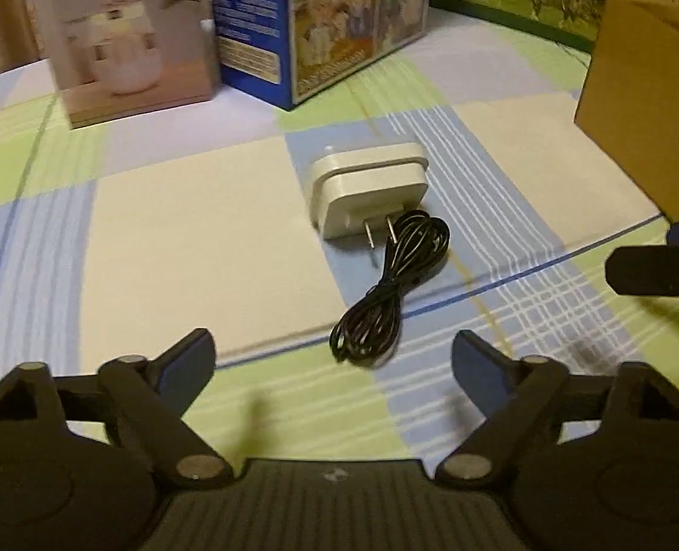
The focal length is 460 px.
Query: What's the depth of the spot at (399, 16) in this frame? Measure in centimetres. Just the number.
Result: 39.7
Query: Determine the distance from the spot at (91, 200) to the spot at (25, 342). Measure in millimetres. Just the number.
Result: 116
